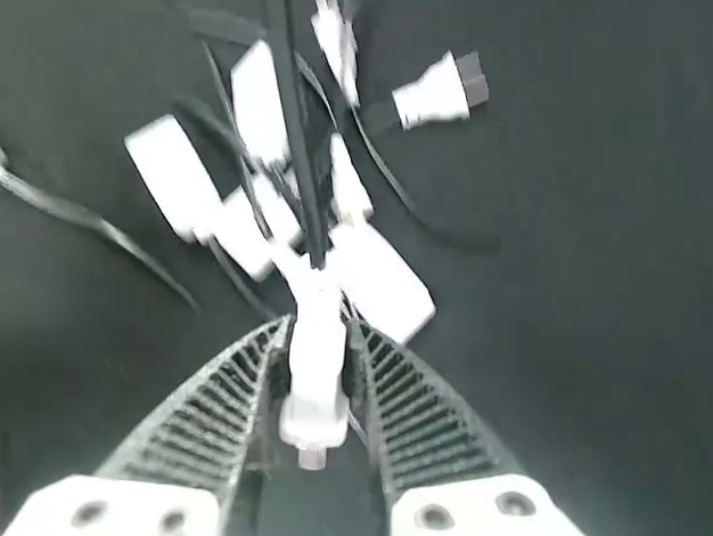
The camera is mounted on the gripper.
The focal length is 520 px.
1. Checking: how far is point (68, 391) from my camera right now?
approximately 26.1 centimetres
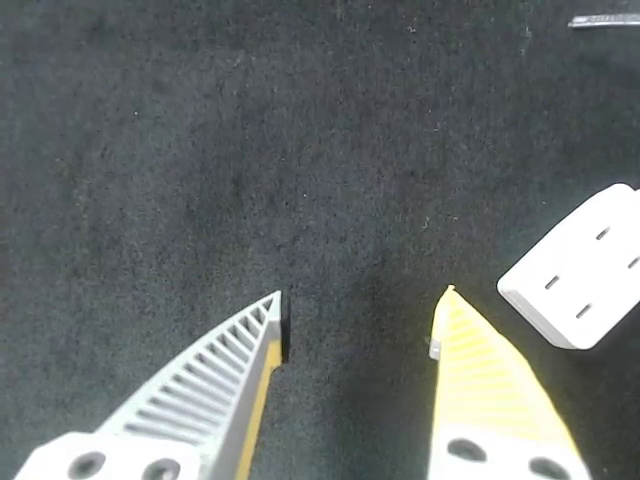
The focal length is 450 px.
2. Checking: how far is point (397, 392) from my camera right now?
approximately 15.3 centimetres
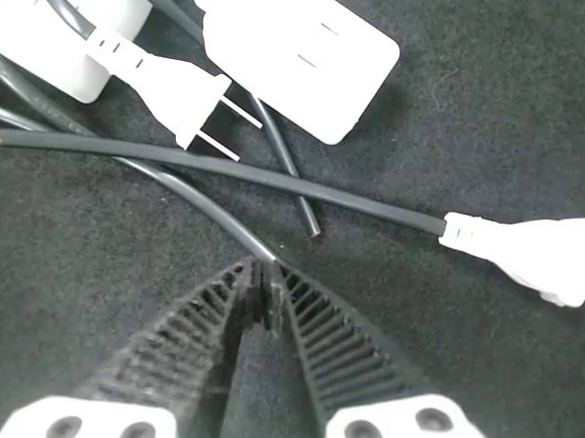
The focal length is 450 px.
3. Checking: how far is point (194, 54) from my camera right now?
approximately 14.1 centimetres
